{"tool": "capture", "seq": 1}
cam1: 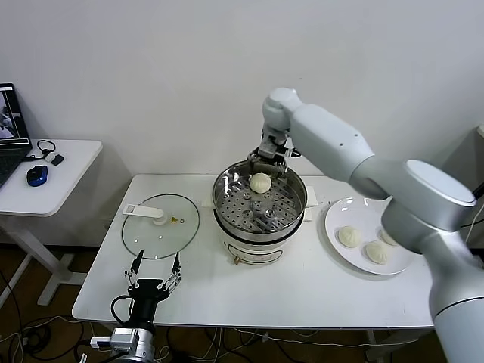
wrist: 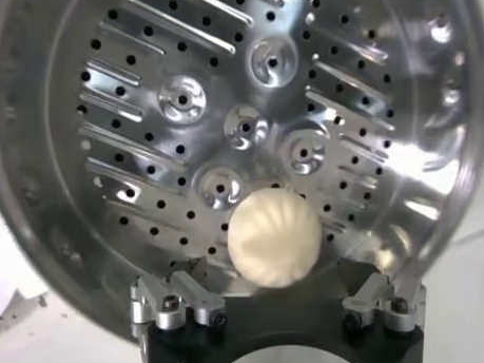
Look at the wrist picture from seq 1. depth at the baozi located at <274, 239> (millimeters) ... 252
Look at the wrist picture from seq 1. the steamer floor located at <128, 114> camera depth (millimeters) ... 257
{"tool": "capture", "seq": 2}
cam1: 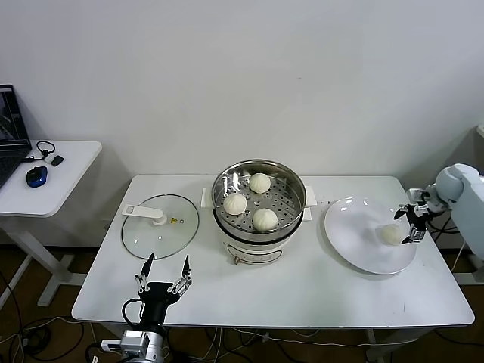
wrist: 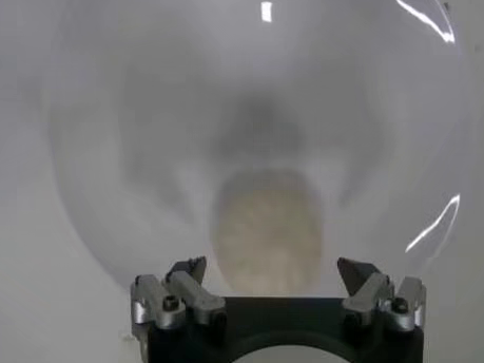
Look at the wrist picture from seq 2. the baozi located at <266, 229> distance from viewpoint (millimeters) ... 268
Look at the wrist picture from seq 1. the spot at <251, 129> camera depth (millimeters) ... 270
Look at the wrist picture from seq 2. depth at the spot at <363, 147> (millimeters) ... 282
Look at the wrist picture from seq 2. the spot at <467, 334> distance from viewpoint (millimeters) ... 294
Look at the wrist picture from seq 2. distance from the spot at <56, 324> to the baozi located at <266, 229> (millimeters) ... 169
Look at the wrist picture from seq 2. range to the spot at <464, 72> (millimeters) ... 295
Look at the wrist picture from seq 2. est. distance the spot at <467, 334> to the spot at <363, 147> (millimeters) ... 189
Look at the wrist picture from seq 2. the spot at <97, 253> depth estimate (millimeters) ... 257
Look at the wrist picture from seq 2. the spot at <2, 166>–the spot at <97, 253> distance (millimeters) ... 92
